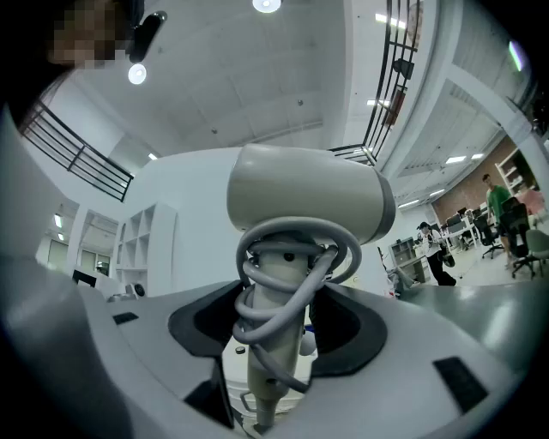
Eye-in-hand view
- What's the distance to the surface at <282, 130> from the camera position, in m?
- 4.226 m
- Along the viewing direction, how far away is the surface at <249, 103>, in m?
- 3.185 m
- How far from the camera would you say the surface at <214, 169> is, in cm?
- 130.3 cm
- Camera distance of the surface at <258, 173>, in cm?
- 8.3 cm
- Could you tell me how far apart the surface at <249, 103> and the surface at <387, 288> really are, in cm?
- 500.5 cm
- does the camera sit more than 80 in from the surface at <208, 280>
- no
